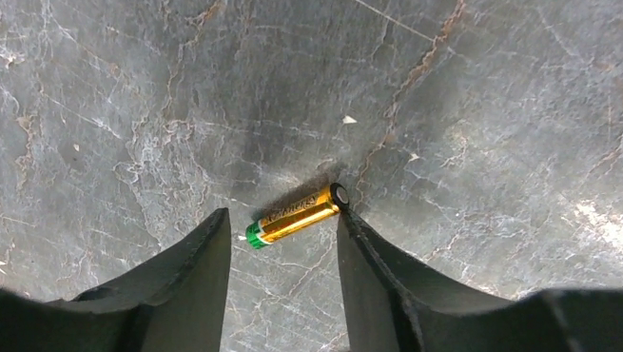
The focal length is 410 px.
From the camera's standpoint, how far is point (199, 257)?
0.10 m

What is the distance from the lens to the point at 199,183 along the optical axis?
0.16 metres

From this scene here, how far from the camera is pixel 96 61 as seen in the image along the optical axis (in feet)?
0.44

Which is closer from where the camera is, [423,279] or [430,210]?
[423,279]

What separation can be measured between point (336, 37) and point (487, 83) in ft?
0.14

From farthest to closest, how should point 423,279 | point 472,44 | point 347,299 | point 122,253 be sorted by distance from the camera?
point 122,253 → point 347,299 → point 472,44 → point 423,279

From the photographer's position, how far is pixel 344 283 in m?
0.14

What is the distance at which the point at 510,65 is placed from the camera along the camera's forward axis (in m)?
0.11

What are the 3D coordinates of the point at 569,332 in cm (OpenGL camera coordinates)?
(2.1, -1.3, -3.5)

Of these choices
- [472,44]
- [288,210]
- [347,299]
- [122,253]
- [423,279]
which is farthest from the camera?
[122,253]

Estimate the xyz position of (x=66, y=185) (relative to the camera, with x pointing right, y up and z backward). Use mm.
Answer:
(-107, -4, -172)

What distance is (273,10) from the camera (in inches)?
4.46

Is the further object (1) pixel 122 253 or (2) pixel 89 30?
(1) pixel 122 253

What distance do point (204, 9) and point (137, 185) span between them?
8.1cm

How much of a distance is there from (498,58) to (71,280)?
0.23 metres

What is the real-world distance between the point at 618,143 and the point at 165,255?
0.12m

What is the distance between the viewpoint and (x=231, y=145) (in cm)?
14.3

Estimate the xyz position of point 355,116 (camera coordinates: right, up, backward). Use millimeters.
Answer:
(13, 18, -128)

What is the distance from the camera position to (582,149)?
121 mm

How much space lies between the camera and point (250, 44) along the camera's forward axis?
120 mm

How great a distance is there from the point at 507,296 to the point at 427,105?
0.287 ft

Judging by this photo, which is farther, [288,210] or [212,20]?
[288,210]

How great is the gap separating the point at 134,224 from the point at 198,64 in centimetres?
8.9
